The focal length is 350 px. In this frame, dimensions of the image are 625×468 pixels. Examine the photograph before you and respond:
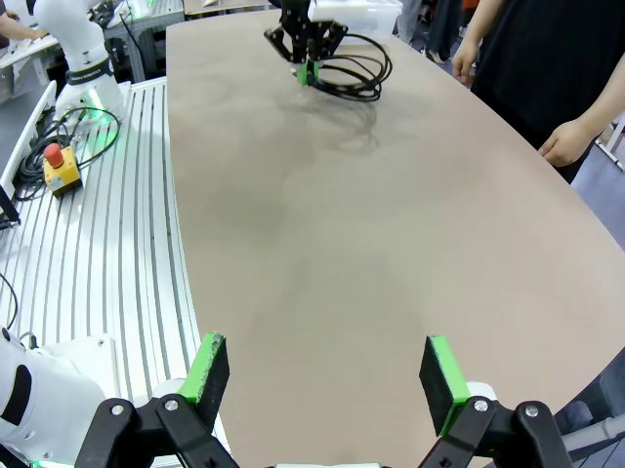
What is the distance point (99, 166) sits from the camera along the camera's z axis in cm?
67.2

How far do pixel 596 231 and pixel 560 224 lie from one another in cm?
8.2

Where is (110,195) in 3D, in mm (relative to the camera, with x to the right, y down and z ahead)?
(-402, -92, 616)

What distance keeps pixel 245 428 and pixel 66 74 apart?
0.957 metres

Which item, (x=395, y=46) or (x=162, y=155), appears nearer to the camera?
(x=162, y=155)

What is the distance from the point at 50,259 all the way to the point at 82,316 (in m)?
0.158

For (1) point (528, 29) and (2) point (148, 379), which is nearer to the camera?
(2) point (148, 379)

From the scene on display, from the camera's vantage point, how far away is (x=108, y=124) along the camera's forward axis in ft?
2.512

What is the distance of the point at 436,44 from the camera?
2.985 metres

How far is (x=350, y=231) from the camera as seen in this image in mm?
395

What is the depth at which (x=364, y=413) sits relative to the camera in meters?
0.273

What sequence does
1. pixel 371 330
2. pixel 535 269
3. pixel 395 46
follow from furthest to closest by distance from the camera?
pixel 395 46, pixel 535 269, pixel 371 330

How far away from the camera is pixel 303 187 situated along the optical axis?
43.6cm

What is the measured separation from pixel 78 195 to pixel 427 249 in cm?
66.7

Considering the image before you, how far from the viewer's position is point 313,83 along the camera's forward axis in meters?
0.556

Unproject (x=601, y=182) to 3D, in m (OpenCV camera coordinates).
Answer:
(2.220, -0.454, 2.044)

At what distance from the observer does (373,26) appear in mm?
714

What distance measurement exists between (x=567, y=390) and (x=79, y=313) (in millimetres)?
662

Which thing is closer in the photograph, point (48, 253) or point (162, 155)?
point (48, 253)

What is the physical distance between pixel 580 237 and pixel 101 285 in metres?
0.742

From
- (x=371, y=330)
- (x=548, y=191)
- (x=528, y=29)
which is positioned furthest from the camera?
(x=528, y=29)

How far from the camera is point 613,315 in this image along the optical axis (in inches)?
13.16

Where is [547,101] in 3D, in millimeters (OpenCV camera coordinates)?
(518, -310, 616)
